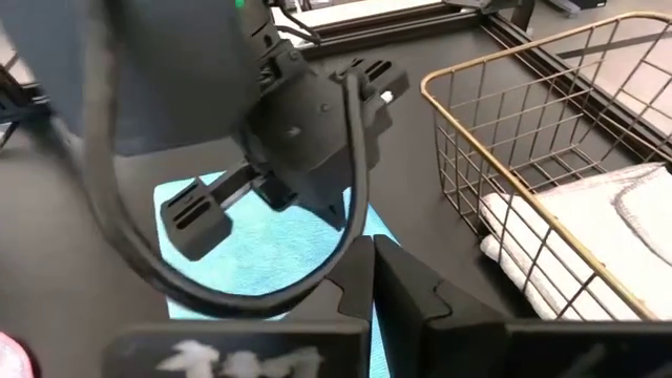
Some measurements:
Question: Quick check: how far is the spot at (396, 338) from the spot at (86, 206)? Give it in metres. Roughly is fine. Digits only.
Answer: 0.41

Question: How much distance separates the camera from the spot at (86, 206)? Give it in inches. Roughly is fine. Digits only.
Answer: 14

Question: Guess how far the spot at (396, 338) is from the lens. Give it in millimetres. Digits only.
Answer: 76

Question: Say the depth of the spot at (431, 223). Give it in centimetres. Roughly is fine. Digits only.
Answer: 31

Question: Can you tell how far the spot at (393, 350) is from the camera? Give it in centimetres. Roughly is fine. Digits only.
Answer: 8

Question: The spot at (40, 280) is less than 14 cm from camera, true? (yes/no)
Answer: No

